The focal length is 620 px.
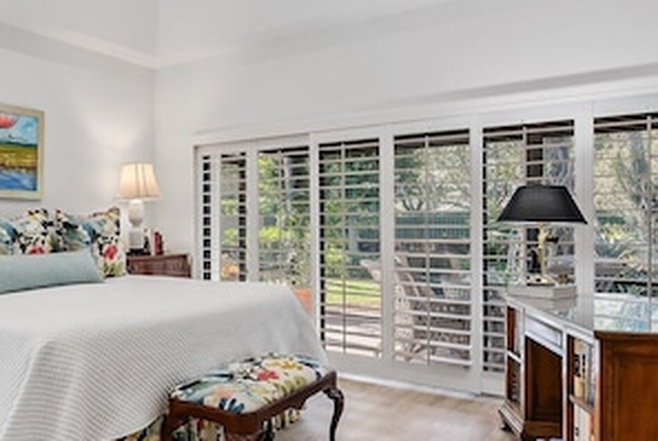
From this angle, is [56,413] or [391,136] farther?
[391,136]

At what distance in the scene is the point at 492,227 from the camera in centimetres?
424

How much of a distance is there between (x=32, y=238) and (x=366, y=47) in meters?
2.66

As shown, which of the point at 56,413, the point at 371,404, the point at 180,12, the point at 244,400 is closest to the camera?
the point at 56,413

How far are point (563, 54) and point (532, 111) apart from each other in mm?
360

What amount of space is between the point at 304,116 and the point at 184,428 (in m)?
2.75

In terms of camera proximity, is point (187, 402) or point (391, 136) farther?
point (391, 136)

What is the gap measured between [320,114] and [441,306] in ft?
5.26

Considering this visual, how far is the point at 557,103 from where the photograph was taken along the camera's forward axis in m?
4.08

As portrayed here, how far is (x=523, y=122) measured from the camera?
13.7 feet

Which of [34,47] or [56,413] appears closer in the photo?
[56,413]

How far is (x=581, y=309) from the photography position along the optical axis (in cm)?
314

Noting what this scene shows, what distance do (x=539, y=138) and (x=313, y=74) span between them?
1.61 m

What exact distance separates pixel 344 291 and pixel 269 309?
1445 mm

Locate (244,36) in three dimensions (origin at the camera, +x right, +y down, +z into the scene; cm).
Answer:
(-66, -140, 471)

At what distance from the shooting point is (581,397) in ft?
8.95

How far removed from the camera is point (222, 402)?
233 centimetres

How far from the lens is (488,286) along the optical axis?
14.0ft

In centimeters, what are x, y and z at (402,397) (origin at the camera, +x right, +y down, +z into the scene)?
(43, 114, 422)

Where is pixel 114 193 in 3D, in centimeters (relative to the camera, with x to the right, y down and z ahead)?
(-181, -22, 498)

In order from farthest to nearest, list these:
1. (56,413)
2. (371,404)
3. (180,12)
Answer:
(180,12) → (371,404) → (56,413)

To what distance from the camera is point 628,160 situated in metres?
3.94

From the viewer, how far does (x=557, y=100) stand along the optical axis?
4074 mm
